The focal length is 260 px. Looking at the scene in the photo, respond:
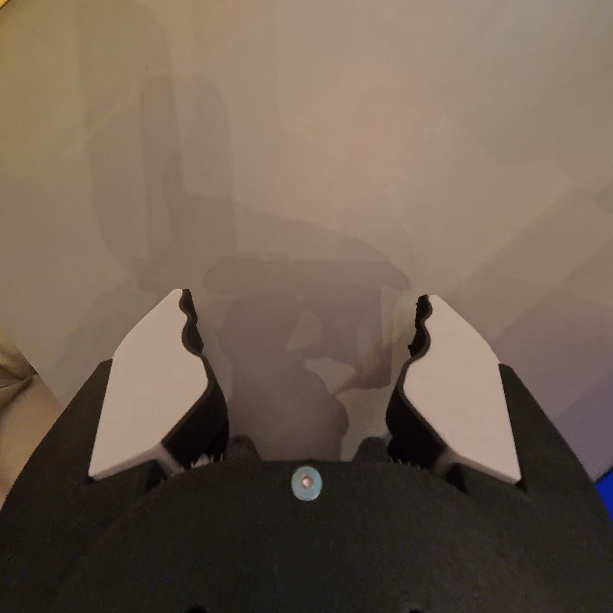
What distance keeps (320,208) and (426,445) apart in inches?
5.08

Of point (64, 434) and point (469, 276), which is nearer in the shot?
point (64, 434)

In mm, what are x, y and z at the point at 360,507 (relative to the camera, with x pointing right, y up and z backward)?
(10, -36, -46)

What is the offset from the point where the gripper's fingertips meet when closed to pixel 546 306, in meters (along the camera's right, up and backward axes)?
(0.135, -0.010, -0.002)

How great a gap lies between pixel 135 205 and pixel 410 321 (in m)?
0.178

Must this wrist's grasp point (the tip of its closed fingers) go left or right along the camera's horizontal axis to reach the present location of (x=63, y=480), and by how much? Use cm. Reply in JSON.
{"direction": "left", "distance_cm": 5.0}

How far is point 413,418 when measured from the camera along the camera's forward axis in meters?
0.066

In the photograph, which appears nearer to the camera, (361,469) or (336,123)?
(361,469)

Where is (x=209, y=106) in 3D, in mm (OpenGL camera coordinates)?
(-58, 120, -154)

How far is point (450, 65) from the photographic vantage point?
0.491 ft

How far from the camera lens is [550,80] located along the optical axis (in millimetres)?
147

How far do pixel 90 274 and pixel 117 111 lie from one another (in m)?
0.100

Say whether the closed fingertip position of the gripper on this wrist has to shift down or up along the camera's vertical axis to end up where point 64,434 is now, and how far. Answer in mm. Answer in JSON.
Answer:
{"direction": "down", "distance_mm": 40}

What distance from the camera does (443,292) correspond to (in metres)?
0.148

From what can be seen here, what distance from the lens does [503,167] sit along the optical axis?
148 millimetres

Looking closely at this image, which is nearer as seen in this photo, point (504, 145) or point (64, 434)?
point (64, 434)

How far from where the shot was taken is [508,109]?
14.8 cm

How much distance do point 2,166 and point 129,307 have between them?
4.64 inches

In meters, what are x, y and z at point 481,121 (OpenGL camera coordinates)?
(0.101, 0.107, -0.149)

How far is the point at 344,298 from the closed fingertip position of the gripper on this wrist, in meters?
0.023

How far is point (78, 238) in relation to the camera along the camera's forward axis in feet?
0.510

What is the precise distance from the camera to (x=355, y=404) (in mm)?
148

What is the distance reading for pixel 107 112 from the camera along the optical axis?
156 millimetres

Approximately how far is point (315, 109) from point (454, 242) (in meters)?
0.113

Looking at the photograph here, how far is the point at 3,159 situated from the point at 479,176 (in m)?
0.286
